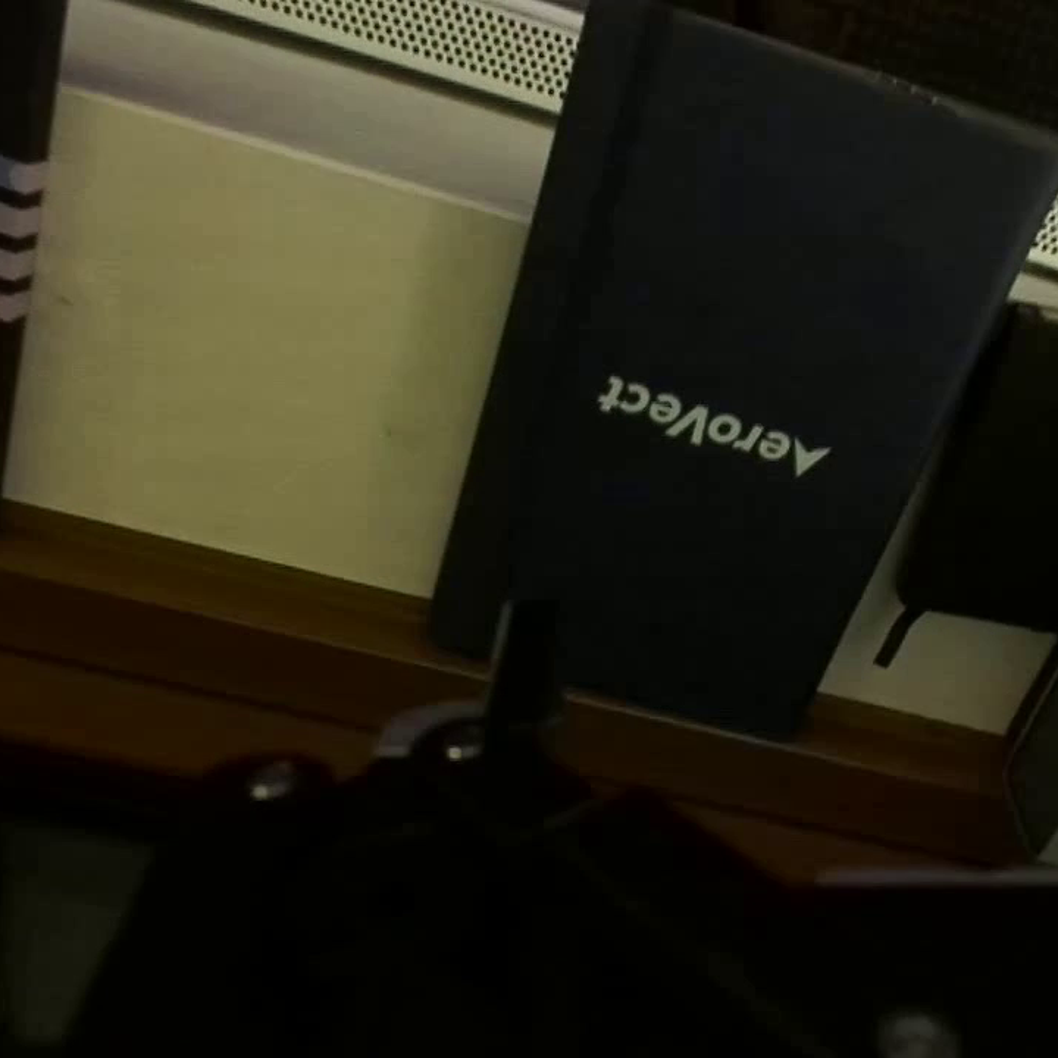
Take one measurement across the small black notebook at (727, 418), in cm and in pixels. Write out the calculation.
Actual span ≈ 21.8 cm
Opposite edges: (642, 704), (835, 63)
Span in pixels = sqrt((835 - 642)^2 + (704 - 63)^2) = 669 px
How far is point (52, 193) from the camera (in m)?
0.32
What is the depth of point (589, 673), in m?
0.38
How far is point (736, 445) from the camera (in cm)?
34.2
